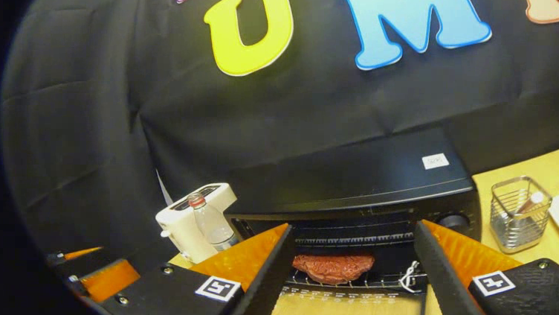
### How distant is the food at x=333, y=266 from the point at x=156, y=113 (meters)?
0.861 m.

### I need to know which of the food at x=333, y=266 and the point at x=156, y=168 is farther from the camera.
The point at x=156, y=168.

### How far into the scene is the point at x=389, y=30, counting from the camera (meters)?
0.419 m.

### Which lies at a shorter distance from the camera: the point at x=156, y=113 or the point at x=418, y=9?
The point at x=418, y=9.

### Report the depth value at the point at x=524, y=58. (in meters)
0.266 m.

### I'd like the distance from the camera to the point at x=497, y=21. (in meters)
0.271 m.

